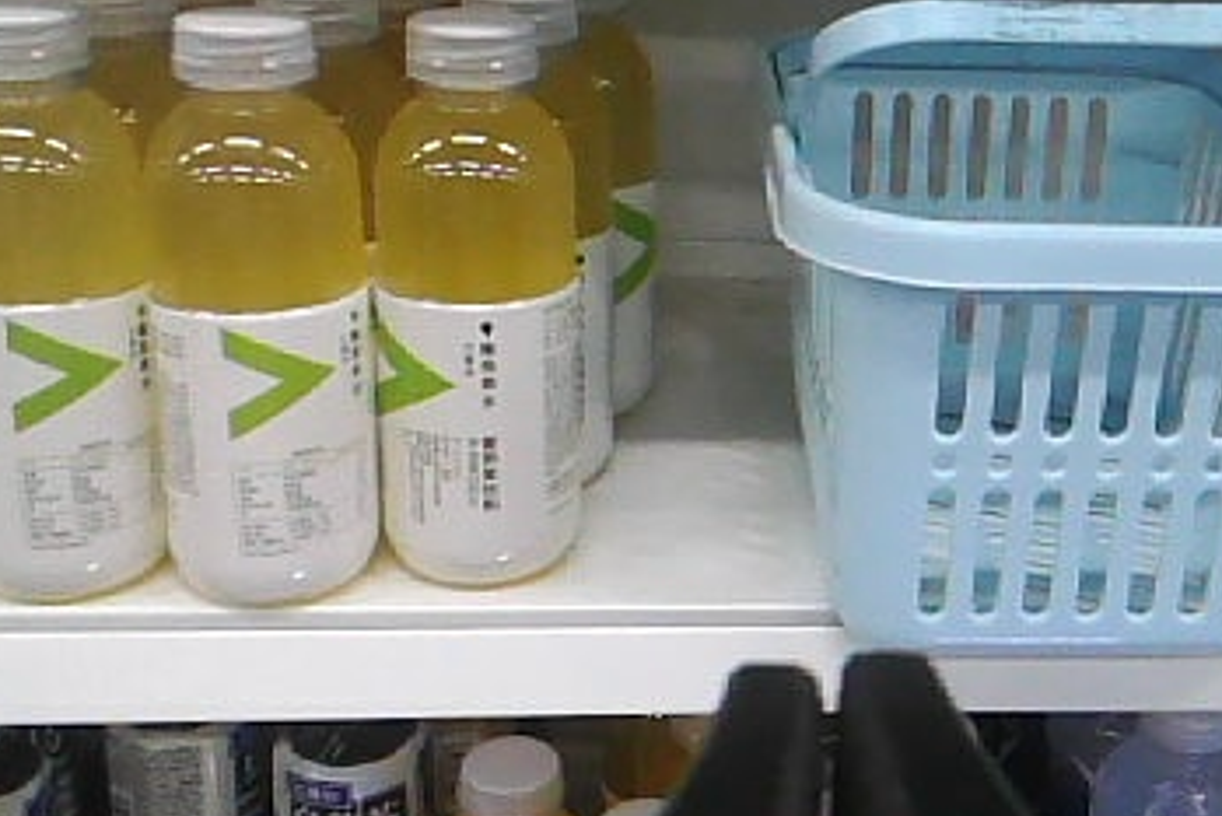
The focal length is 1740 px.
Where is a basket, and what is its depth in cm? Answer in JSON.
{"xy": [1094, 274], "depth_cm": 47.8}
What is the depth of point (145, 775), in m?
0.719
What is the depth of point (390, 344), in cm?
55.2
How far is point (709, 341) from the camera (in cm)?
80.4
